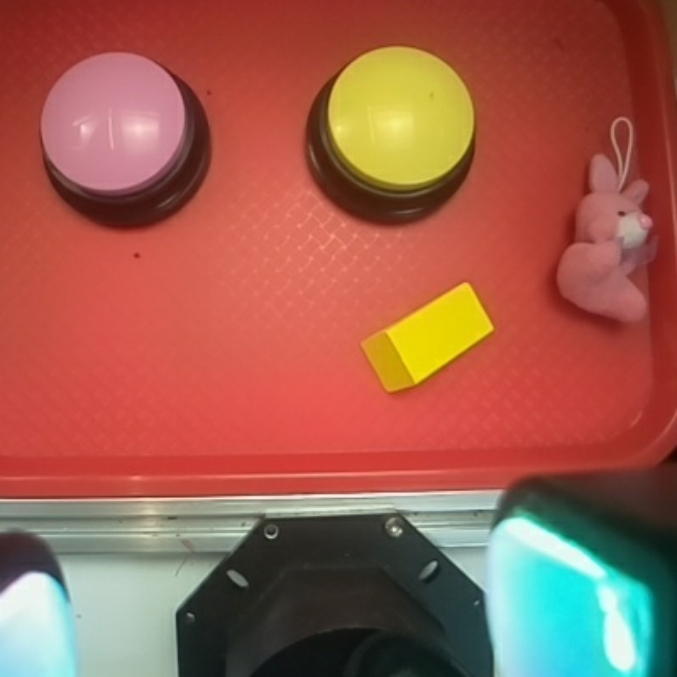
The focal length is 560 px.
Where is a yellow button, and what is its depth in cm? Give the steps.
Location: (401, 112)
Edge pixels: (348, 66), (451, 169)
Size in the image = √((451 − 348)² + (169 − 66)²) = 146 px
Physical size ≈ 6.9 cm
Depth = focal length × physical size ÷ size in the image = 560 × 6.9 ÷ 146 = 26.5 cm
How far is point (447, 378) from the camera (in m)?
0.293
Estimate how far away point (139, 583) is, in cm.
28.1
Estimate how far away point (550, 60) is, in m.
0.303
